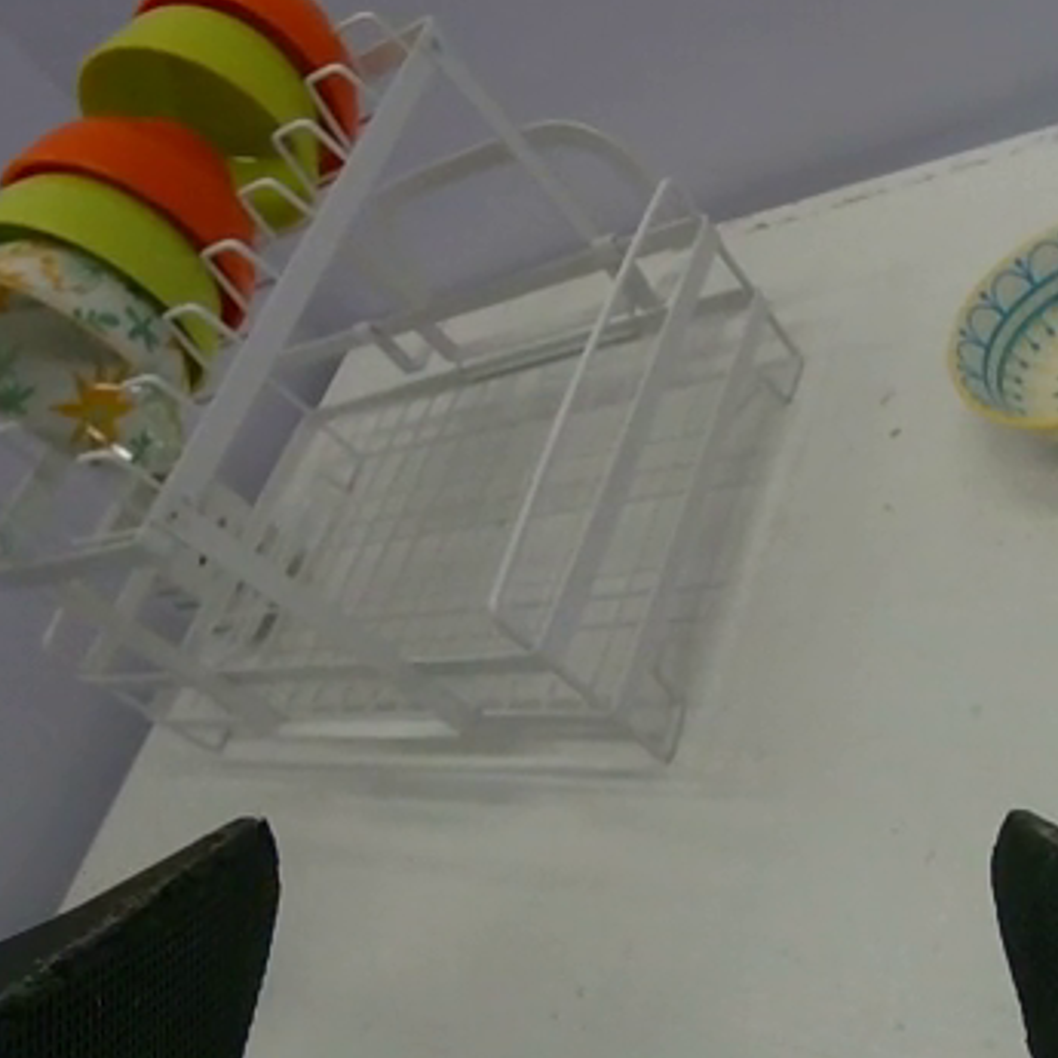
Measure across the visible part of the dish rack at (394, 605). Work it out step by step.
Real span: about 27.7 cm
Edge pixels: (191, 307), (695, 640)
Span in pixels = sqrt((695 - 191)^2 + (640 - 307)^2) = 604 px
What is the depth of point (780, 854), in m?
0.512
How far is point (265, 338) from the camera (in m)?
0.490
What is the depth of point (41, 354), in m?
0.485
